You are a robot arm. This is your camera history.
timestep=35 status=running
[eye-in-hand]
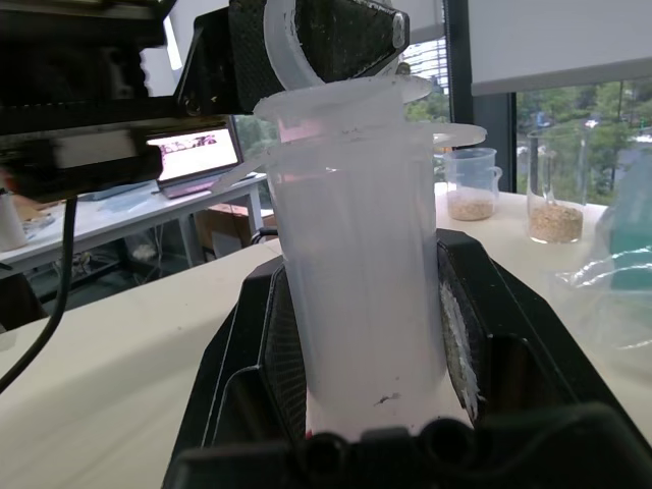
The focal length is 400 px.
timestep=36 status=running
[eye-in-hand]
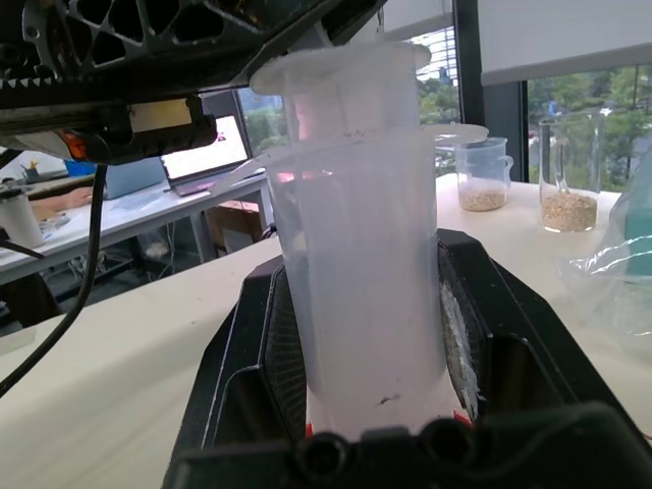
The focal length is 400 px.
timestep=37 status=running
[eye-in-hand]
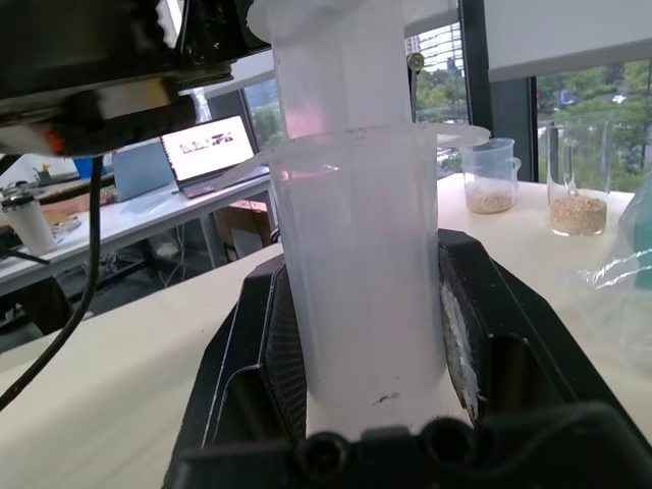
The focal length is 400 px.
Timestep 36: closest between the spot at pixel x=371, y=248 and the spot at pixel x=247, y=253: spot at pixel x=371, y=248
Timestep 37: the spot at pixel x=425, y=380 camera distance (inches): 3.3
